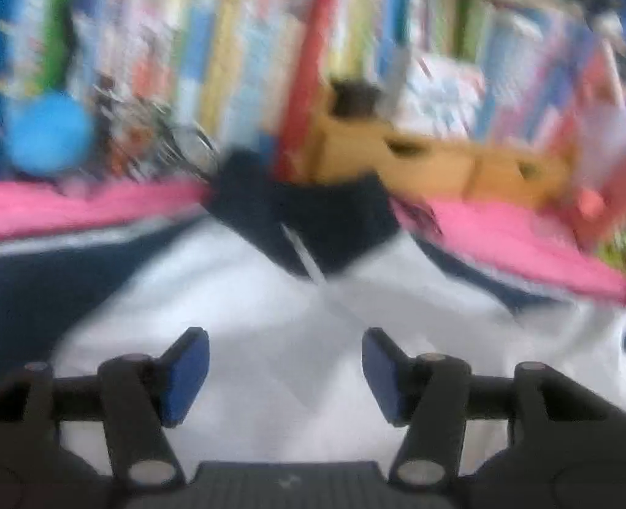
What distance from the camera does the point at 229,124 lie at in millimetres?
464

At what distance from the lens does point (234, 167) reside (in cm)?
36.4

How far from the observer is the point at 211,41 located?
40.9 centimetres

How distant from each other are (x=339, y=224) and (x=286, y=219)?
0.05m

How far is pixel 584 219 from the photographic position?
0.60m

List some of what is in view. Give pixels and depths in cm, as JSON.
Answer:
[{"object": "packed bookshelf", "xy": [227, 34], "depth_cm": 40.9}, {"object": "navy collar", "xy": [306, 224], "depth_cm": 41.4}]

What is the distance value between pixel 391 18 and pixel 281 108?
0.591ft

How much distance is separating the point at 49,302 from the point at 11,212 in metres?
0.14

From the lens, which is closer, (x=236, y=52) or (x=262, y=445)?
(x=262, y=445)

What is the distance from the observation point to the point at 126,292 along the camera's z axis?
277mm

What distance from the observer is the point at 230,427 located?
22.2cm

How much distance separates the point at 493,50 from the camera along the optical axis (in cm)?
53.2

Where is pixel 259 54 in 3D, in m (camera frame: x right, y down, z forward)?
(-0.053, -0.201, 0.429)

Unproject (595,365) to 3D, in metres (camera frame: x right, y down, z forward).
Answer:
(0.189, 0.076, 0.259)

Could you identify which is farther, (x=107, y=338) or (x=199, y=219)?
(x=199, y=219)

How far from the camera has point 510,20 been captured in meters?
0.50

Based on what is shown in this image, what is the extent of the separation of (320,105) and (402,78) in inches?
4.33

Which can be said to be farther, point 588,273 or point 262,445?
point 588,273
